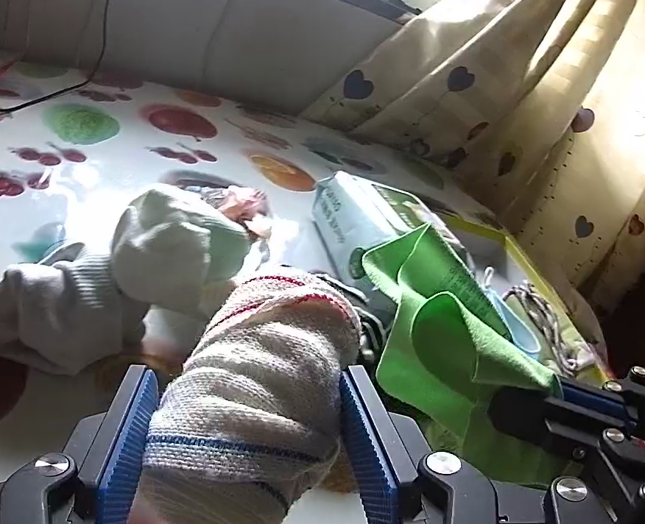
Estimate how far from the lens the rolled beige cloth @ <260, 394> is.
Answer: Looks like 10.4cm.
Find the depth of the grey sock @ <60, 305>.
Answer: That's 18.5cm.
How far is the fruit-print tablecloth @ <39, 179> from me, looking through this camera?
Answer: It's 30.9cm away.
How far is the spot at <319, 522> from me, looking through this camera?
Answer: I'd estimate 19.8cm.
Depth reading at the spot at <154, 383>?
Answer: Roughly 11.0cm.
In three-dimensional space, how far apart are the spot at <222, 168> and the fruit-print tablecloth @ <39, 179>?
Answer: I get 18.7cm.
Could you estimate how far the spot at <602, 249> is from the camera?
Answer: The spot at <602, 249> sits about 91.8cm away.
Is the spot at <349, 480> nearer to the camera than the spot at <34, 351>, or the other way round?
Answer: The nearer one is the spot at <34, 351>.
